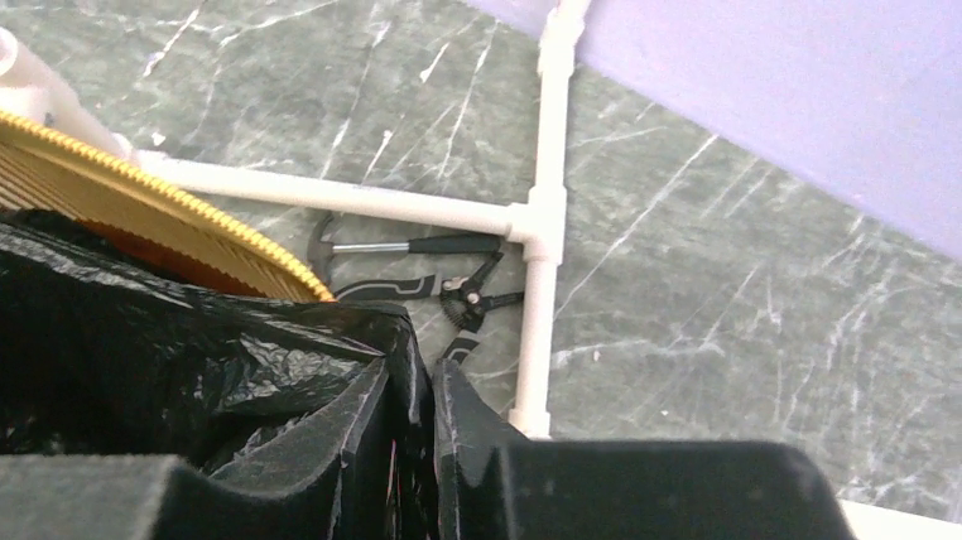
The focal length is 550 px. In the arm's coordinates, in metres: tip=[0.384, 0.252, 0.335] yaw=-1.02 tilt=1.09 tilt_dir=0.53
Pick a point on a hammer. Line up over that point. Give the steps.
Hammer: pixel (465, 242)
Spot straight below the gripper: (415, 405)
Error right in the image ≈ 0.043 m
Error up in the image ≈ 0.140 m
Image right, in the arm's axes = (cos(yaw), sin(yaw)) = (cos(-1.02), sin(-1.02)) = (0.523, -0.852)
Image up, in the arm's axes = (-sin(yaw), cos(yaw)) = (0.852, 0.523)
Move = error right × image right + error up × image up = 0.043 × (0.523, -0.852) + 0.140 × (0.852, 0.523) = (0.142, 0.037) m
Target = tip + move = (0.384, 0.252) + (0.142, 0.037) = (0.526, 0.289) m
Distance to move = √(0.142² + 0.037²) = 0.147 m
Lined up to begin with (within 0.02 m)? 0.147 ≥ 0.02, so no
